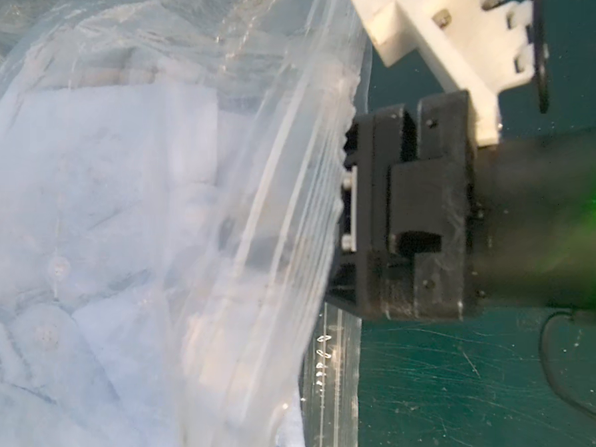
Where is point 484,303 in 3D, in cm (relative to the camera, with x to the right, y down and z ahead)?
(5.7, 2.5, 15.9)

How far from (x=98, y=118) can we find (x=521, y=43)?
218mm

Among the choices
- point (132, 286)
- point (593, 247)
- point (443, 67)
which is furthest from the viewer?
point (132, 286)

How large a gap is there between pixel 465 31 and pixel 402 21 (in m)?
0.02

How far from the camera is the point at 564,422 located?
0.26 m

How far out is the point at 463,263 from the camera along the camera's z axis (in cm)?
13.7

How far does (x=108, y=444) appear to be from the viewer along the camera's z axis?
20.6 centimetres

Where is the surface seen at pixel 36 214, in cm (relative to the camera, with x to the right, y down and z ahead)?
(-15.8, -0.6, 24.5)

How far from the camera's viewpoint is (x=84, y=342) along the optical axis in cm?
22.3

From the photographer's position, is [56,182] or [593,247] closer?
[593,247]

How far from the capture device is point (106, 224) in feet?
0.81

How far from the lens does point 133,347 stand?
22.5cm

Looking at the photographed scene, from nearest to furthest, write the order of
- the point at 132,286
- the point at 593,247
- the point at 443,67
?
the point at 593,247
the point at 443,67
the point at 132,286

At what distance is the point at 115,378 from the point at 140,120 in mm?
145

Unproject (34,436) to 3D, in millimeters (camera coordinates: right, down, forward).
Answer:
(-137, 104, 203)

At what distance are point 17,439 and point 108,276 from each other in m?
0.09

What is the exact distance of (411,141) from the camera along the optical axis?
0.532 ft

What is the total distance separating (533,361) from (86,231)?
0.26m

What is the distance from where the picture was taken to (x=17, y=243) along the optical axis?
0.782ft

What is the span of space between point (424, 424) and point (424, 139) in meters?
0.16

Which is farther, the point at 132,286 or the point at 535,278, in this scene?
the point at 132,286

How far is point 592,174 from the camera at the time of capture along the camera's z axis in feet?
0.49

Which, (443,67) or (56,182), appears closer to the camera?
(443,67)
